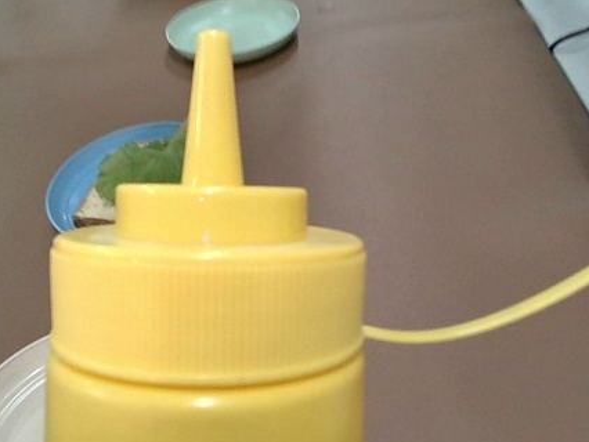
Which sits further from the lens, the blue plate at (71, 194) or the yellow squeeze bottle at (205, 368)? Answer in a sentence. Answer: Of the yellow squeeze bottle at (205, 368) and the blue plate at (71, 194), the one sitting further away is the blue plate.
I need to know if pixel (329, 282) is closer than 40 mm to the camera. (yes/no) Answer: no
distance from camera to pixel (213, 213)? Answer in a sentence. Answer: Along the camera's viewing axis, pixel (213, 213) is 84 mm out.
